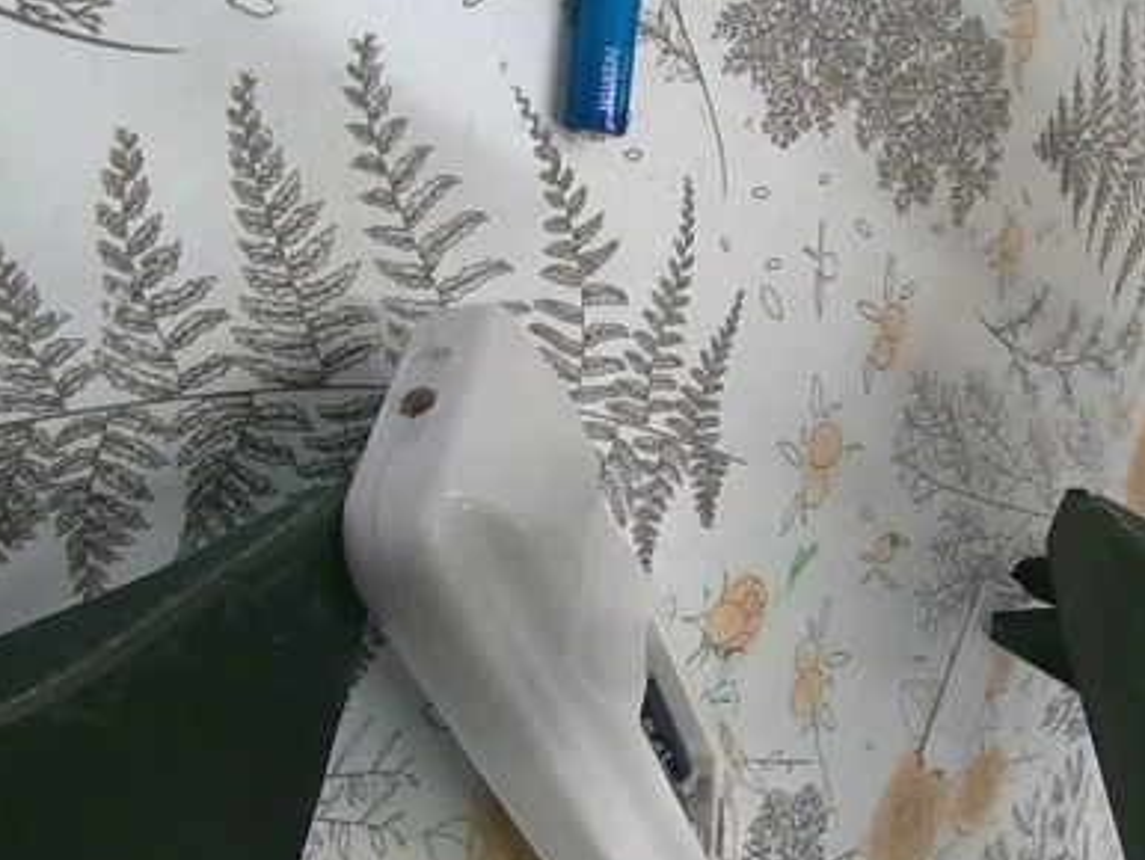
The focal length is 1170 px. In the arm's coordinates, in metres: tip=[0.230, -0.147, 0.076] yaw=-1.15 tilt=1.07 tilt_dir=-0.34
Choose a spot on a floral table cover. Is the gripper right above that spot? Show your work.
Floral table cover: at (176, 28)
Spot straight below the gripper: (581, 488)
Gap right in the picture ≈ -0.036 m
Gap up in the picture ≈ 0.061 m
Picture right, in the arm's axes = (cos(yaw), sin(yaw)) = (cos(-1.15), sin(-1.15)) = (0.408, -0.913)
Picture up, in the arm's axes = (-sin(yaw), cos(yaw)) = (0.913, 0.408)
Move = gap right × picture right + gap up × picture up = -0.036 × (0.408, -0.913) + 0.061 × (0.913, 0.408) = (0.041, 0.058) m
Goal = tip + move = (0.230, -0.147) + (0.041, 0.058) = (0.271, -0.089) m
Distance to move = √(0.041² + 0.058²) = 0.071 m
Lined up (within 0.02 m)? 0.071 ≥ 0.02, so no
